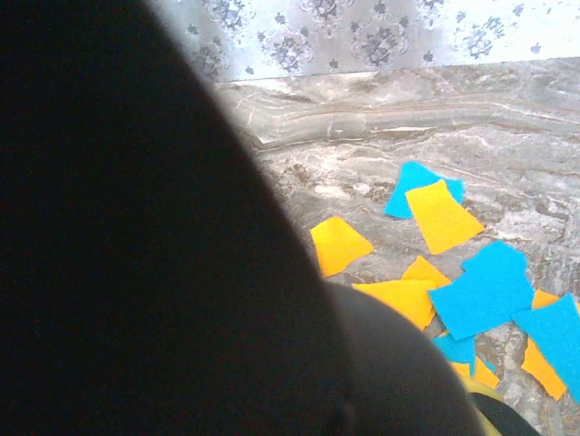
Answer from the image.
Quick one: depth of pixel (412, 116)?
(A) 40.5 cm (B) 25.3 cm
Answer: (A) 40.5 cm
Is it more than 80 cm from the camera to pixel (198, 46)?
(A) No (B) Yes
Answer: (A) No
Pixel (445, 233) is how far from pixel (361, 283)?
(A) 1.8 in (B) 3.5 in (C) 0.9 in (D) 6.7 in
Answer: (B) 3.5 in
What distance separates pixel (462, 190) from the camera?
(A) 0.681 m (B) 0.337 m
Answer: (B) 0.337 m
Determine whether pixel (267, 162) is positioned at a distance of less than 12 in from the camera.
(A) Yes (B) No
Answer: (B) No
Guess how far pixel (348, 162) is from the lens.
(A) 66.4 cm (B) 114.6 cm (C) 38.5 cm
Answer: (C) 38.5 cm
